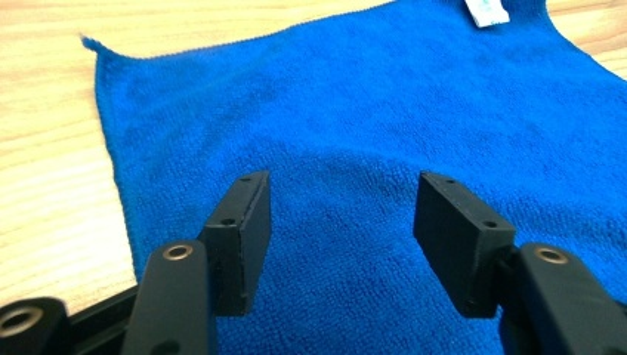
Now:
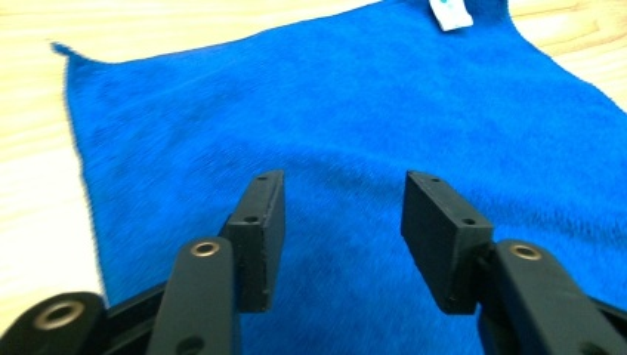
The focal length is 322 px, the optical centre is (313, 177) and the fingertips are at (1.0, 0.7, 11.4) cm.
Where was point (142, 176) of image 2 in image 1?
[178, 179]
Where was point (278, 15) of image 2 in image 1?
[307, 9]
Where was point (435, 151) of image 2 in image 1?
[475, 155]
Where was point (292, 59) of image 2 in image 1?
[324, 57]
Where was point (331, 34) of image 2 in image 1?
[363, 30]
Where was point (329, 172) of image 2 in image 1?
[369, 176]
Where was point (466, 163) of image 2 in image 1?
[508, 168]
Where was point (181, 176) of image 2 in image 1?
[216, 179]
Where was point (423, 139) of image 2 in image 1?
[463, 143]
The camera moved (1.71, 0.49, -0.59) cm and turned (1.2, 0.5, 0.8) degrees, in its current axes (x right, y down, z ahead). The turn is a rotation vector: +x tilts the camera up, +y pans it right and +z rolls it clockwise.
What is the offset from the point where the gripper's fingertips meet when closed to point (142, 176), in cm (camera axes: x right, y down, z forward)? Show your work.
Match in image 1: (178, 179)
Lens distortion: small
Corrected for the turn = (178, 179) rotated by (-1.2, -0.5, -0.8) degrees = (175, 188)
Shift in x = 175 - 142 = 33 px
Pixels from centre = 175 - 313 = -138 px
Depth = (focal length * move right - pixels from centre * move ahead) / shift = (322 * 1.71 - (-138) * (-0.59)) / 33 = (550.62 - 81.42) / 33 = 469.2 / 33 = 14.2 cm
Right of the camera = (x - centre x) * depth / focal length = (142 - 313) * 14.2 / 322 = -7.5 cm
Down from the camera = (y - centre y) * depth / focal length = (176 - 177) * 14.2 / 322 = 0.0 cm
From the fingertips = (right, down, depth) - fingertips = (-7.5, 0.0, 14.2) - (1.0, 0.7, 11.4) = (-8.5, -0.7, 2.8) cm
Between the fingers? no
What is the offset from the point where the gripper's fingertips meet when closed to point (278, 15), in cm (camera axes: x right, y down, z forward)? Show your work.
Match in image 1: (307, 9)
Lens distortion: small
Corrected for the turn = (307, 9) rotated by (-1.2, -0.5, -0.8) degrees = (302, 18)
Shift in x = 302 - 278 = 24 px
Pixels from centre = 302 - 313 = -11 px
Depth = (focal length * move right - pixels from centre * move ahead) / shift = (322 * 1.71 - (-11) * (-0.59)) / 24 = (550.62 - 6.49) / 24 = 544.13 / 24 = 22.7 cm
Right of the camera = (x - centre x) * depth / focal length = (278 - 313) * 22.7 / 322 = -2.5 cm
Down from the camera = (y - centre y) * depth / focal length = (15 - 177) * 22.7 / 322 = -11.4 cm
From the fingertips = (right, down, depth) - fingertips = (-2.5, -11.4, 22.7) - (1.0, 0.7, 11.4) = (-3.5, -12.1, 11.3) cm
Between the fingers? no
